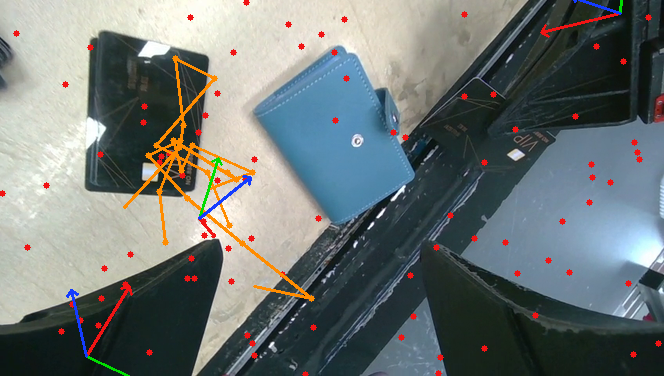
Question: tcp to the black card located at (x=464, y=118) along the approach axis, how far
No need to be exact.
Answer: about 116 mm

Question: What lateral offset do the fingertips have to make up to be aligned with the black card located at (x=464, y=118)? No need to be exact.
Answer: right 98 mm

